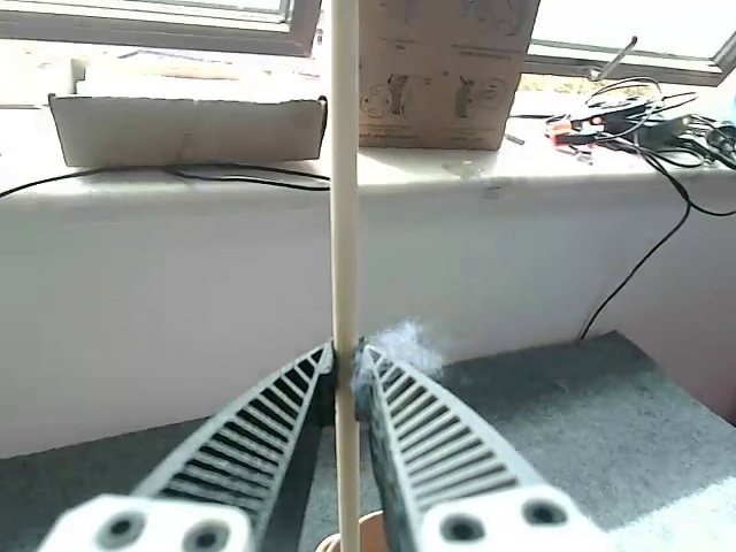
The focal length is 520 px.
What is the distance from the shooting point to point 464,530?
7.4 cm

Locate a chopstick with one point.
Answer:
[344, 173]

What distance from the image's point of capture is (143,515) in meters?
0.072

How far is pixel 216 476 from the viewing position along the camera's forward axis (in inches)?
3.39

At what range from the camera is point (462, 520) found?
7.4cm

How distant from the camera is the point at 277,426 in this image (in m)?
0.099
